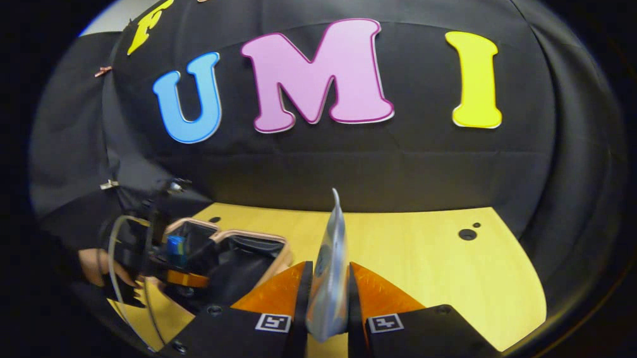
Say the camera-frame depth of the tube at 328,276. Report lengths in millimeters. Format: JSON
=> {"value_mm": 99}
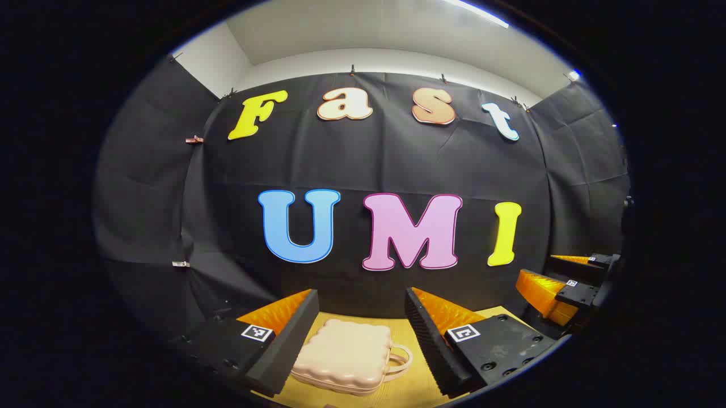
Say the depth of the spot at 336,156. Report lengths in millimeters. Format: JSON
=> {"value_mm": 607}
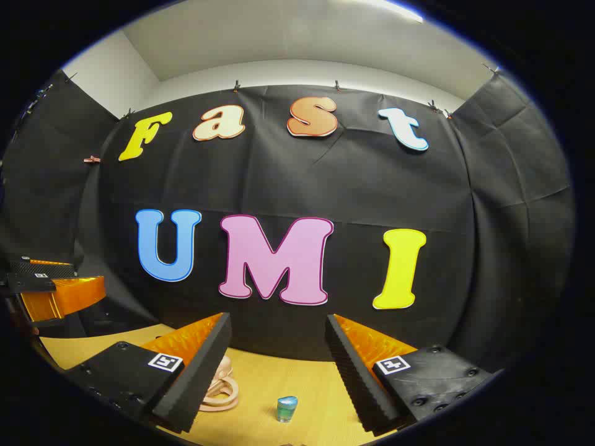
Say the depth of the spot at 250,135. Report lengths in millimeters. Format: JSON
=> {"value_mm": 711}
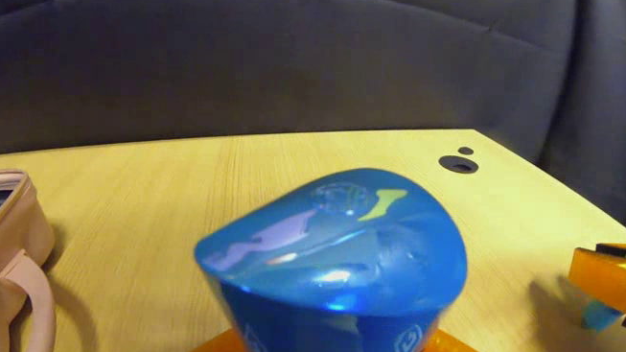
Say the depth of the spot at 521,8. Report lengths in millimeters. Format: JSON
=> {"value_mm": 369}
